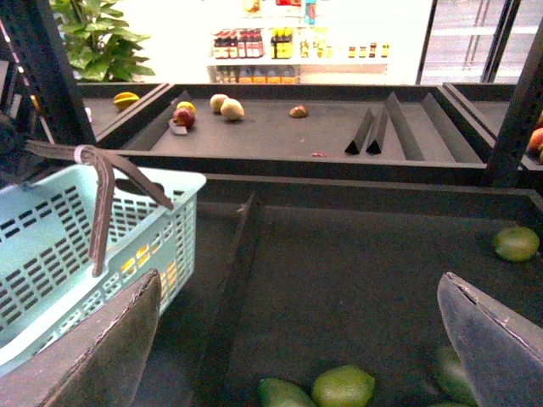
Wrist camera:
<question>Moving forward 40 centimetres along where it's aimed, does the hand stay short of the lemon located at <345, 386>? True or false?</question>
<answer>False</answer>
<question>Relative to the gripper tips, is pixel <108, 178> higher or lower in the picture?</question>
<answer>Higher</answer>
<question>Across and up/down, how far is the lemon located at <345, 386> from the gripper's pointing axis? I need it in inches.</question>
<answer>Right 3.3 inches, down 13.2 inches</answer>
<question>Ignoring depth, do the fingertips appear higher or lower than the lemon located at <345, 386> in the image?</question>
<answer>Higher</answer>
